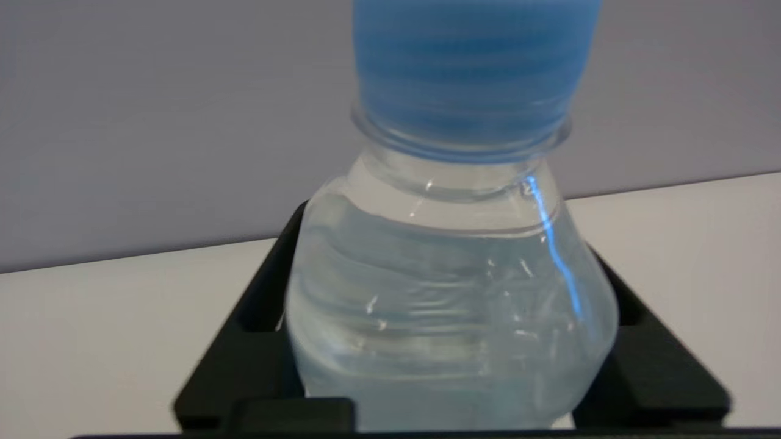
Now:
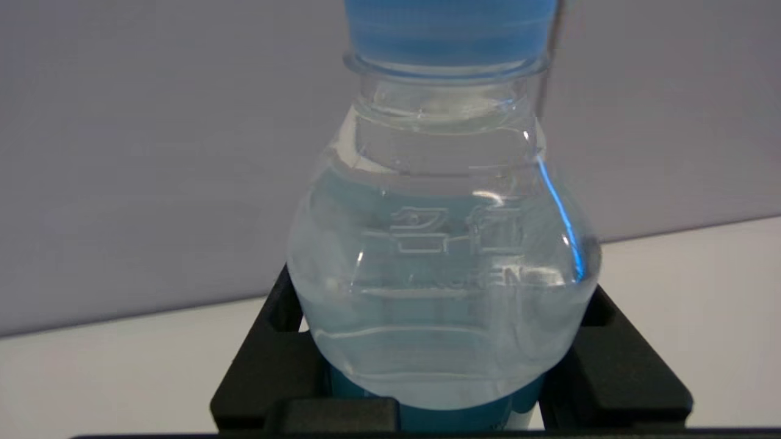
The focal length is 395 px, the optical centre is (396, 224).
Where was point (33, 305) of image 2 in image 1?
out of view
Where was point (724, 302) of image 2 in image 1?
[715, 254]
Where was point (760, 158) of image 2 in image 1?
[759, 101]
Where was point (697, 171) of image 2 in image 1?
[691, 114]
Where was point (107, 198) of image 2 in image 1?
out of view
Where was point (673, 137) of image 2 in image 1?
[669, 70]
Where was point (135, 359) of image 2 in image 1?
[43, 310]
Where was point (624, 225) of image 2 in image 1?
[610, 174]
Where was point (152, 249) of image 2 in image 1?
[60, 181]
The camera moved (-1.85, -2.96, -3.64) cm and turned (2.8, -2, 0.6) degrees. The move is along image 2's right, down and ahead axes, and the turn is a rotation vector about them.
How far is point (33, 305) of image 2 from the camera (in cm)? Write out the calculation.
In image 1: out of view, so can't triangulate
Depth by eye ≈ 27.8 cm
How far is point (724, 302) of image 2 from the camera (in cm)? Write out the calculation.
In image 1: (715, 254)
Lens distortion: small
Without the rotation = (715, 254) rotated by (-2.8, 2, -0.6) degrees = (740, 271)
Disparity in y = 271 - 302 = -31 px
Pixels from centre = 271 - 224 = 47 px
Depth = (focal length × move down - pixels from centre × move ahead) / disparity = (395 × (-2.96) - 47 × (-3.64)) / (-31) = (-1169.2 - (-171.08)) / (-31) = -998.12 / (-31) = 32.2 cm
